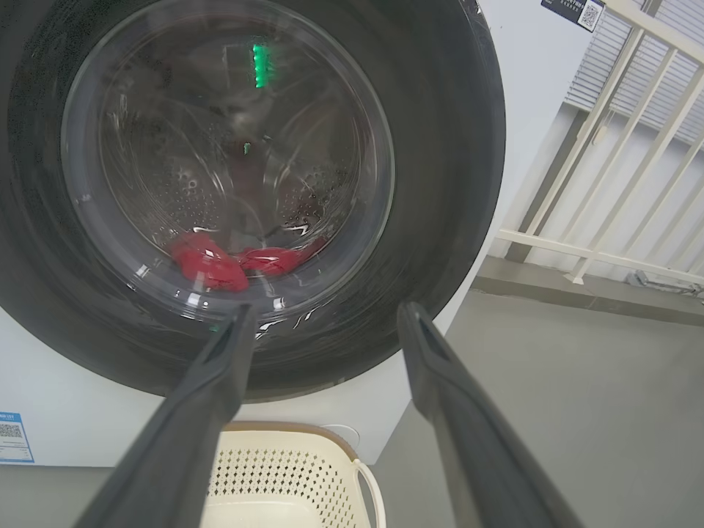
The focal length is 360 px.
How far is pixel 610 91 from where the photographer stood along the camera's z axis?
1.417m

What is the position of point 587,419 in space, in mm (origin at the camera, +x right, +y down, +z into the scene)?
(650, 430, 989)

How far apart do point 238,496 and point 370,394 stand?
10.27 inches

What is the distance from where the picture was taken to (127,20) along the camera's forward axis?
10.43 inches

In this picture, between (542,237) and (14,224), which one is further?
(542,237)

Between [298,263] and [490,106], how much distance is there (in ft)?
0.910

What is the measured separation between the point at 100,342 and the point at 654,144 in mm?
1978

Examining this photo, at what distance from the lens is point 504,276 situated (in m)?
1.640

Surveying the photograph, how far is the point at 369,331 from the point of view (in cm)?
41.1

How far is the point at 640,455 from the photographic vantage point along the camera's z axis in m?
0.911

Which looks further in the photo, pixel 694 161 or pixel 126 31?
pixel 694 161

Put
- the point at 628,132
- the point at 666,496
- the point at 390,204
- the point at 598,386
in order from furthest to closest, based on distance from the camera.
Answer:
the point at 628,132, the point at 598,386, the point at 666,496, the point at 390,204

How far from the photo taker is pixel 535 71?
1.189 ft

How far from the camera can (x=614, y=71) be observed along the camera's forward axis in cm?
136.8

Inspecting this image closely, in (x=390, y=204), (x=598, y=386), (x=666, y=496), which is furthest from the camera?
(x=598, y=386)

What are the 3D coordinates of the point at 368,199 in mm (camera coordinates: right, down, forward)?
(18, -69, 396)

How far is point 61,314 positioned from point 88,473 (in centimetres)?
33.7

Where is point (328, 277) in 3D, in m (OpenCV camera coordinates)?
(-0.029, 0.018, 0.434)

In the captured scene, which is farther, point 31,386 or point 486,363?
point 486,363

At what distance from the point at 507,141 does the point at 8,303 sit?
1.713 ft

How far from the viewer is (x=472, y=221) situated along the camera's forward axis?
36.2 centimetres

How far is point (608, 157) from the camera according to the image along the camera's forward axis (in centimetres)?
156.0

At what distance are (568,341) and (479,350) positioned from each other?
477 millimetres
